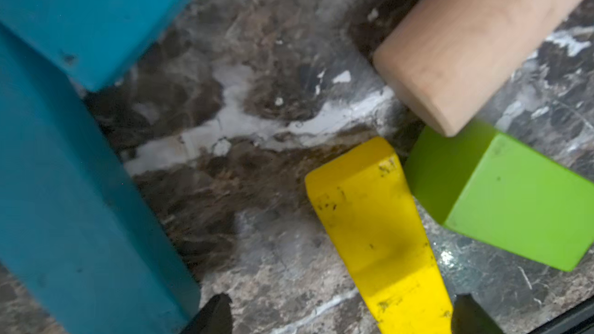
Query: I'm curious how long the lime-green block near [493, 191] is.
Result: It's 66mm long.
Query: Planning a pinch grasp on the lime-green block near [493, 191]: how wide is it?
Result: Approximately 29mm.
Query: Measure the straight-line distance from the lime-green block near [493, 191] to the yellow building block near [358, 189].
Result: That's roughly 38mm.
